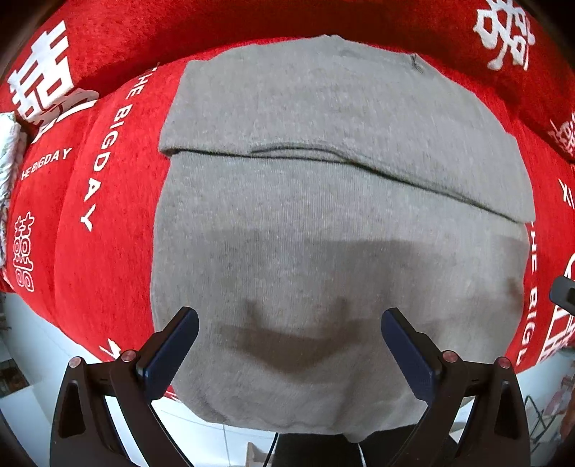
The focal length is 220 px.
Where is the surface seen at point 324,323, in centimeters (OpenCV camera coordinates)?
(3.1, 6.6, 16.7)

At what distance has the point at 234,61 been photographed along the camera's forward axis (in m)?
0.223

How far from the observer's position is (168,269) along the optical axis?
18.0cm

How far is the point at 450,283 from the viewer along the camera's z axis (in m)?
0.160

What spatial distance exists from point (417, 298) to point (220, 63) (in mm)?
361

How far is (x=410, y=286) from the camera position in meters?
0.163

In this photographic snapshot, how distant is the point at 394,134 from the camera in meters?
0.179

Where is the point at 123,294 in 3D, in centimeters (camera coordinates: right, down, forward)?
(-18.2, 6.2, 19.7)

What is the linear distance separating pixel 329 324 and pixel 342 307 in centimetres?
1.7

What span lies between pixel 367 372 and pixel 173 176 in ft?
0.836

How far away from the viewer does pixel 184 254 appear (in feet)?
0.594

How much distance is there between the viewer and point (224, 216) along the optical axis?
18.5cm

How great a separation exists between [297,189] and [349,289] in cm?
9.2

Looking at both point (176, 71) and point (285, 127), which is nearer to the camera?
point (285, 127)

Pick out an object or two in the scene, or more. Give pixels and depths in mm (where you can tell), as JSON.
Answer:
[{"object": "grey knit garment", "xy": [323, 223], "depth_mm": 178}, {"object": "red cloth", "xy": [107, 223], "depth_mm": 213}, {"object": "pale floor", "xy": [36, 359]}]

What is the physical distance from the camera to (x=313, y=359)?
0.539 ft

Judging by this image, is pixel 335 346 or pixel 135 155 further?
pixel 135 155
